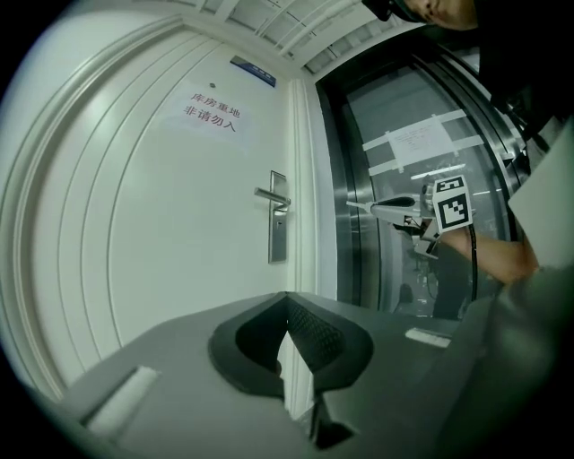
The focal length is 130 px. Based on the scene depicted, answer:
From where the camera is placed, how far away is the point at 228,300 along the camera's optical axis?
33.3cm

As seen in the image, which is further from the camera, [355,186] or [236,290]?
[355,186]

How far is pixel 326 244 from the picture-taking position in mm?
595

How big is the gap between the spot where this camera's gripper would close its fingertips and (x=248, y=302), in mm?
43

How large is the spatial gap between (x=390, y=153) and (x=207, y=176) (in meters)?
0.885

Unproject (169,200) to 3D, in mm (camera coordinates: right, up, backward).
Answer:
(-294, 64, -269)

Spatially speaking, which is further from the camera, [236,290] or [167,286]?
[236,290]

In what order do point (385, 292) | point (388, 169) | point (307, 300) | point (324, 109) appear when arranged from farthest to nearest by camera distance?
point (324, 109), point (388, 169), point (385, 292), point (307, 300)

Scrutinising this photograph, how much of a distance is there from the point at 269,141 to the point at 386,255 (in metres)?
0.762

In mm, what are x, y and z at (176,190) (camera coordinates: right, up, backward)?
(-284, 91, -282)

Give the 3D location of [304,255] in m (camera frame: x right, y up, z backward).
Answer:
(0.062, -0.110, -0.487)

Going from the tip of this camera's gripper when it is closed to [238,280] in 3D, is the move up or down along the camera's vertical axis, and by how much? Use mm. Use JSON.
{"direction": "down", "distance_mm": 103}

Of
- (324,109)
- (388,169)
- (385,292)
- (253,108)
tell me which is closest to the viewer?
(253,108)

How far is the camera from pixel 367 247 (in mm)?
652

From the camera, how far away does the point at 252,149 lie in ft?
1.453

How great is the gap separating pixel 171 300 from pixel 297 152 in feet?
2.218

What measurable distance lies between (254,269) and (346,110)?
124.0 cm

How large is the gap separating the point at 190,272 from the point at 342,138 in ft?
3.331

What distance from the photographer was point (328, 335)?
6.1 centimetres

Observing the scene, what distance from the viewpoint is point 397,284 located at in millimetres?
517

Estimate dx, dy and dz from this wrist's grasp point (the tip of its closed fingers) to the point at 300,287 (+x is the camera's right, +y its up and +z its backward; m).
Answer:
(0.037, -0.167, -0.349)

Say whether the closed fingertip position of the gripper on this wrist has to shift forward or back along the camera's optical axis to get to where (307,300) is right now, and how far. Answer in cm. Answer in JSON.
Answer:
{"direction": "back", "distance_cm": 2.2}

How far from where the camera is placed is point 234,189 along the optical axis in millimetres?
389

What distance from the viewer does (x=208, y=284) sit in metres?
0.309

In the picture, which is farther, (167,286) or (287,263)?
(287,263)

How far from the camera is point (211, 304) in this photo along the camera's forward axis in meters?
0.303

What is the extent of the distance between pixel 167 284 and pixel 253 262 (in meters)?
0.242
